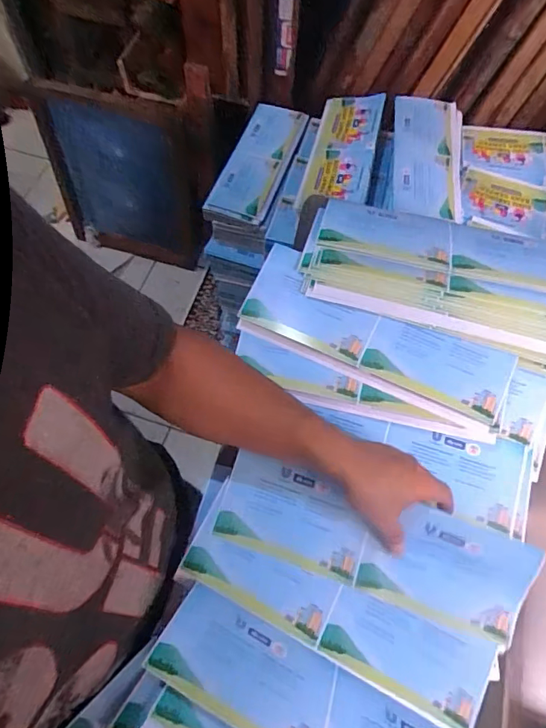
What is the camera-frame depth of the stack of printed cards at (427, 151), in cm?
85.9
